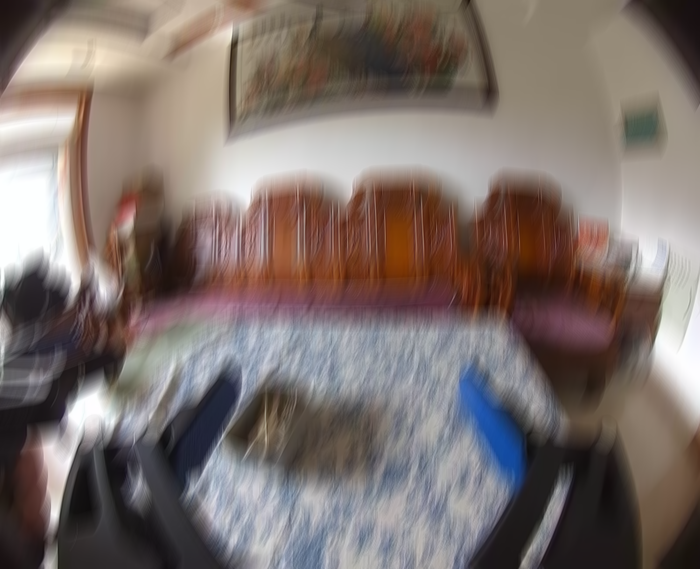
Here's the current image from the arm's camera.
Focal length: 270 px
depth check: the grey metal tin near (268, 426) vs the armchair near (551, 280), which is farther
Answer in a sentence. It would be the armchair.
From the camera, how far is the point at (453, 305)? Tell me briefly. 123.7 centimeters.
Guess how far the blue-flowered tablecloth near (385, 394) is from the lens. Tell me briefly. Roughly 56.8 centimeters.
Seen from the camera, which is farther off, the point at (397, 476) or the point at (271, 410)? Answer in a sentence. The point at (271, 410) is further away.
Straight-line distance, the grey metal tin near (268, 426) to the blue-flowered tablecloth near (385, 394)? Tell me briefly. Approximately 26.2 centimeters.
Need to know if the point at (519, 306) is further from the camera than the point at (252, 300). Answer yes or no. No
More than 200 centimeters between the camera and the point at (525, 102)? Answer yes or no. No
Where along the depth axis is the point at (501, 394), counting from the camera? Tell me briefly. 50.5 centimeters.
